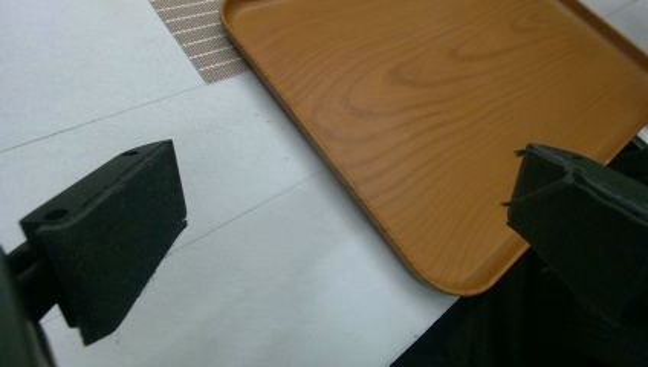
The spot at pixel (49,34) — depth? 20.7 cm
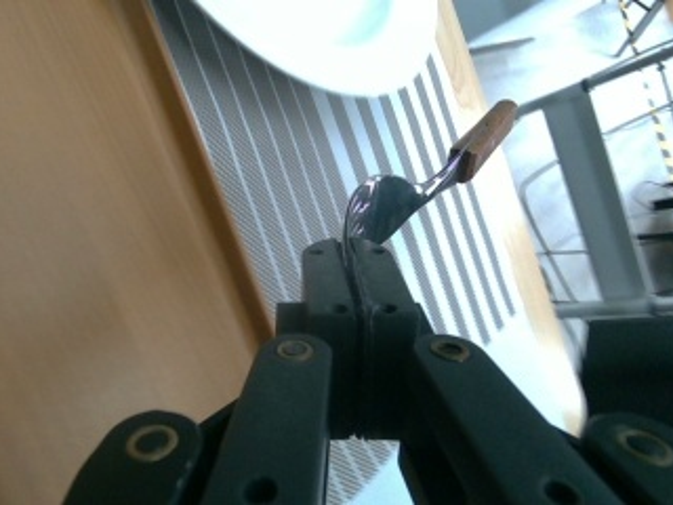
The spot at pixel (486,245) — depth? 33.7 cm
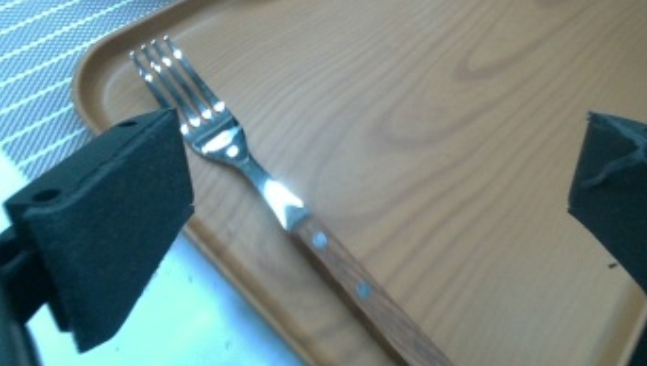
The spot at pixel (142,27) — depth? 19.6 cm
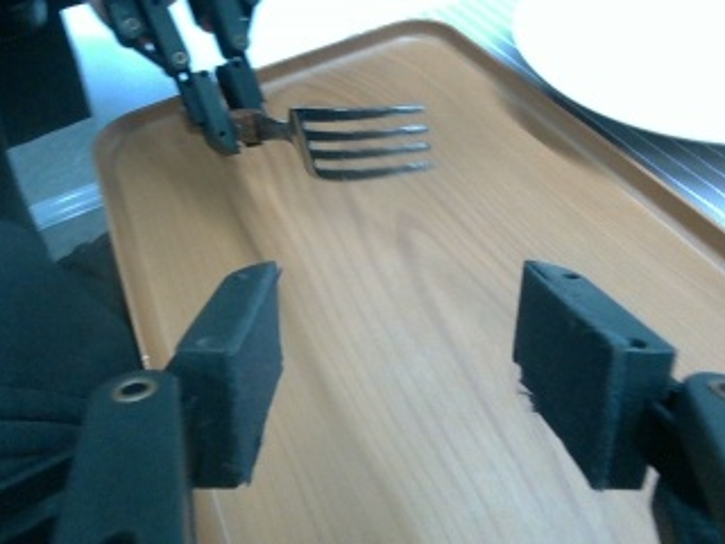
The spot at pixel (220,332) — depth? 7.6 cm
